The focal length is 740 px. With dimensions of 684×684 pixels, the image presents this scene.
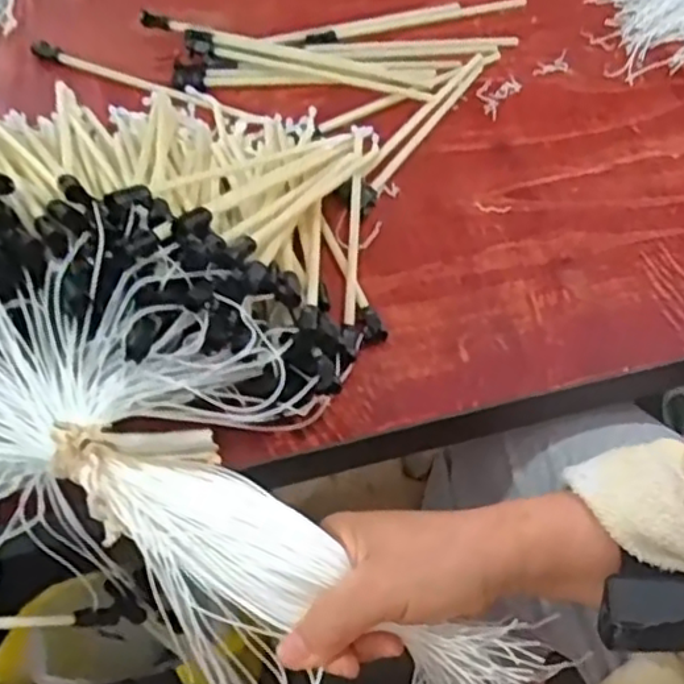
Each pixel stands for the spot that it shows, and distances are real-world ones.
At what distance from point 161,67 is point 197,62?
28mm

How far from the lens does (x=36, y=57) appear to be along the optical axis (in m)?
0.69

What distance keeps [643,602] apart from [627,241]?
10.82 inches

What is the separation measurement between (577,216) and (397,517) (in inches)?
10.70

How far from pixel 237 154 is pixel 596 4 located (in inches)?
14.78

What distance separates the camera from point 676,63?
0.62 m

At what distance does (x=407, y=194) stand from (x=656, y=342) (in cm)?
21.0

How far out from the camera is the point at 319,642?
13.05 inches

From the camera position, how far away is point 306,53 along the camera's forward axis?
64.5 centimetres

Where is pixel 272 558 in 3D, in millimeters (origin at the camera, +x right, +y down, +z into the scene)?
(-29, 100, 343)

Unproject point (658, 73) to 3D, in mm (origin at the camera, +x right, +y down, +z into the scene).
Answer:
(267, -221, 611)

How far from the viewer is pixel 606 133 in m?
0.57

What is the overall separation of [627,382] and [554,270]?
10.0 centimetres

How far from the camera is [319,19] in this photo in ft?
2.37

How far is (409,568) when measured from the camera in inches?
13.00

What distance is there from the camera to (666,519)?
0.31 m

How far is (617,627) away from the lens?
29.7 centimetres

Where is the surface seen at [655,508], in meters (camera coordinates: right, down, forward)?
(0.148, 0.078, 0.320)
